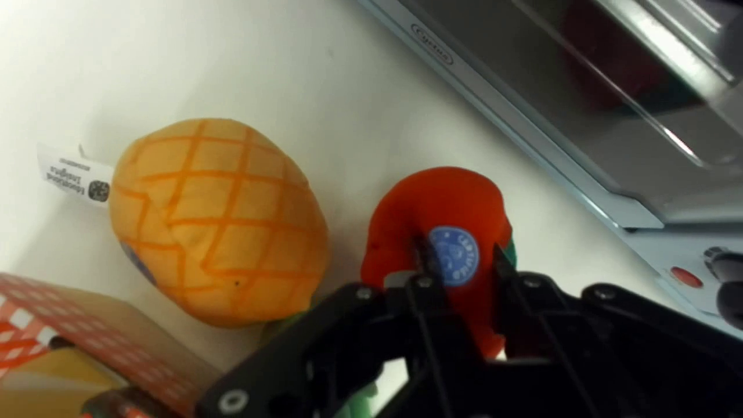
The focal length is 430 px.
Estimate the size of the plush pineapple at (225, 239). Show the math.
Real size ≈ 9.0 cm
Endpoints: (174, 124), (262, 321)
Apparent size = sqrt((262 - 174)^2 + (321 - 124)^2) = 216 px
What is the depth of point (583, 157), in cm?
18.4
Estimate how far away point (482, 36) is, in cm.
17.2
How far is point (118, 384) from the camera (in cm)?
13.8
